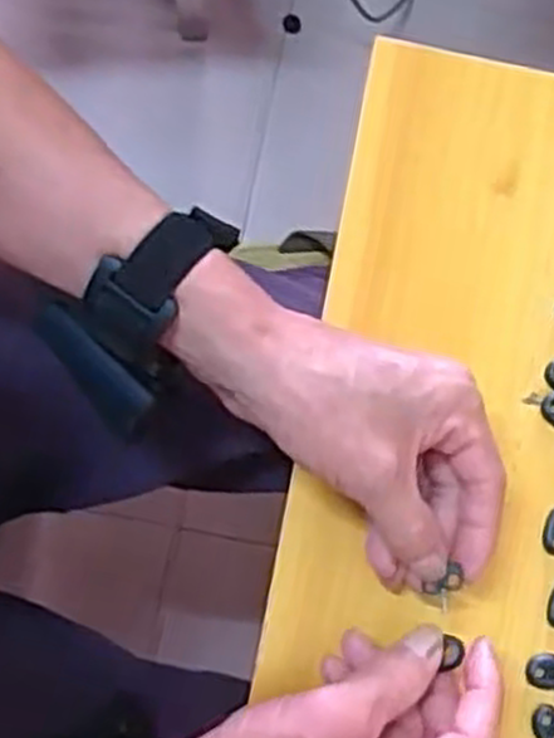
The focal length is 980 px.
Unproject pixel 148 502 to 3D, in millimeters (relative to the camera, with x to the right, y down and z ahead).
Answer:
(-114, 120, 889)

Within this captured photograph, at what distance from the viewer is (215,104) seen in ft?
3.163

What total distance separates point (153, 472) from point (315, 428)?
14.7 centimetres

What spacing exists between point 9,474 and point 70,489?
0.032 metres

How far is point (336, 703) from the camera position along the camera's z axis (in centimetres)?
36.8

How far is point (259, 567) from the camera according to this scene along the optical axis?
0.881 m

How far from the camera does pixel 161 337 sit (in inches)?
15.27

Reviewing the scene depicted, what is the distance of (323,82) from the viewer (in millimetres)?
958

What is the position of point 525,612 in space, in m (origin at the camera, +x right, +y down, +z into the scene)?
(0.113, 0.110, 0.433)

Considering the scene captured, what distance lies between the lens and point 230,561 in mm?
884

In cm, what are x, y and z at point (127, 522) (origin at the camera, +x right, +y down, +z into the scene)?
(-13.3, 13.8, 88.8)

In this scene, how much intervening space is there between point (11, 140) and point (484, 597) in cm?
27.6

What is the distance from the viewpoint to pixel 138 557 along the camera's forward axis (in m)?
0.885

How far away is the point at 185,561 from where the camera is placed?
884 mm

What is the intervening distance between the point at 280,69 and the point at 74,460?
23.09 inches

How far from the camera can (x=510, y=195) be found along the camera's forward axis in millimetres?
463
